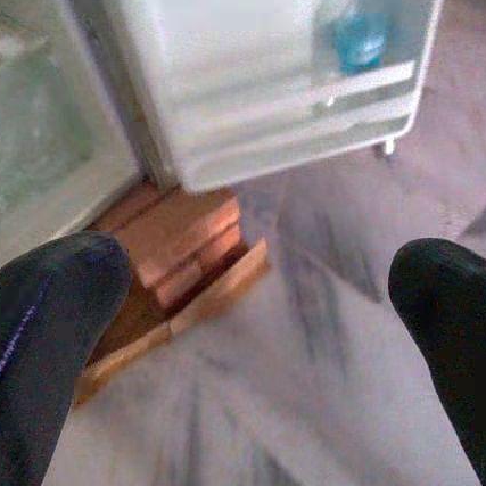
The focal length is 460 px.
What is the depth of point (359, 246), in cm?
93.8
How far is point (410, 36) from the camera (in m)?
0.589
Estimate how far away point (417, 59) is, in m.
0.598
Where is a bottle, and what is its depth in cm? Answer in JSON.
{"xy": [360, 38], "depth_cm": 59.1}
